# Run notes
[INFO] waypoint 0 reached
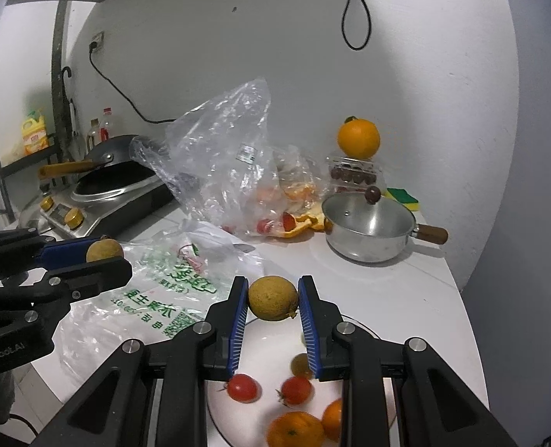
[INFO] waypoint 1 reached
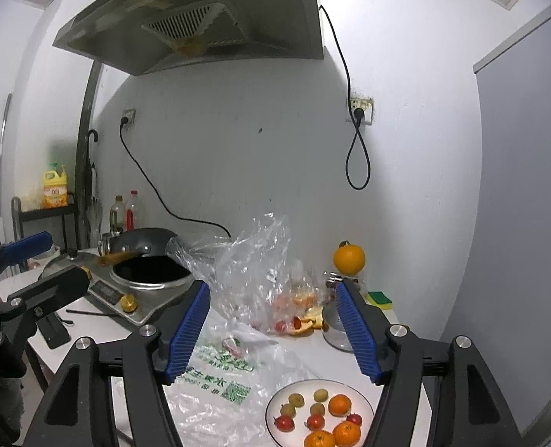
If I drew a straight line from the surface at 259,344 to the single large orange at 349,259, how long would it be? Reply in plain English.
Somewhere around 34.4 centimeters.
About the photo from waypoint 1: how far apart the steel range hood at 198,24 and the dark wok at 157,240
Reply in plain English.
Roughly 69.3 centimeters in a straight line.
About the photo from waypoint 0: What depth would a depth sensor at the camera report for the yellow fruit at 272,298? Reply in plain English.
That's 10.4 centimeters.
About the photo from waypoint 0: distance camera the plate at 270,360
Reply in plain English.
It's about 21.3 centimeters away.
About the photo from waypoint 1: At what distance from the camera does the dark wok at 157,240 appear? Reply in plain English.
It's 66.5 centimeters away.
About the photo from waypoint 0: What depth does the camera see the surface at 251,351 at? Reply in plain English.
21.8 centimeters, roughly.
